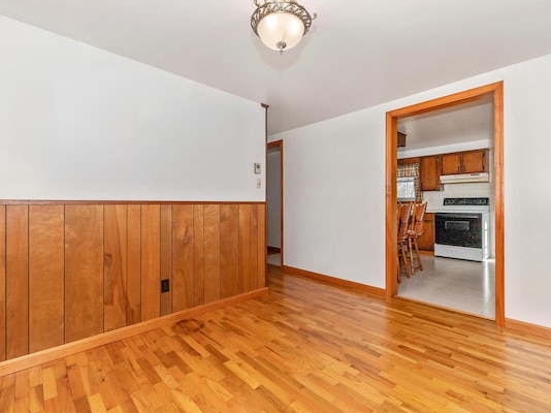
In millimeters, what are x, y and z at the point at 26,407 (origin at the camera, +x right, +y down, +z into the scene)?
(-1304, 1048, 1506)

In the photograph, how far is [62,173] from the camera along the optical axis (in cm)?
199

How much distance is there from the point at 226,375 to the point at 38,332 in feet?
4.33

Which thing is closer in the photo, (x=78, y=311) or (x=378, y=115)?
(x=78, y=311)

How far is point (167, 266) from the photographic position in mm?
2512

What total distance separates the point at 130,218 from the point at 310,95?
7.09 feet

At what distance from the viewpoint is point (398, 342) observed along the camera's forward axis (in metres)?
2.14

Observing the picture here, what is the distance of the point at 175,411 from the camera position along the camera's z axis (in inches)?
57.9

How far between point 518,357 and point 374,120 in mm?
2559

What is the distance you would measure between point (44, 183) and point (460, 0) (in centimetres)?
290

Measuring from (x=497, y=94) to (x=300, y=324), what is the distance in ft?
8.81

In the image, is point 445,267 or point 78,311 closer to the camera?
point 78,311

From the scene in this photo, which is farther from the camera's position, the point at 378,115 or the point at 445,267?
the point at 445,267

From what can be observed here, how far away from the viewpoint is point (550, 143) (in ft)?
6.94

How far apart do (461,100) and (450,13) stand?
4.03 ft

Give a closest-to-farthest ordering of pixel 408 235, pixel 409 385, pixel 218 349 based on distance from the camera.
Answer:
pixel 409 385 < pixel 218 349 < pixel 408 235

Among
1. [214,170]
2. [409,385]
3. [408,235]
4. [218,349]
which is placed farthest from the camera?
[408,235]

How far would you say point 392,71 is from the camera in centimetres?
237

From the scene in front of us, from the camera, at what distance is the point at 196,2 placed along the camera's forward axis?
1559 mm

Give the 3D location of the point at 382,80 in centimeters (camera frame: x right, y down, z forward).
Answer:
(103, -122, 255)

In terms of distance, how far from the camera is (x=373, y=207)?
331 centimetres

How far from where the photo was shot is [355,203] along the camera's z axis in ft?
11.4

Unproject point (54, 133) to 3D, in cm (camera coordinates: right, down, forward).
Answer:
(-157, -52, 195)
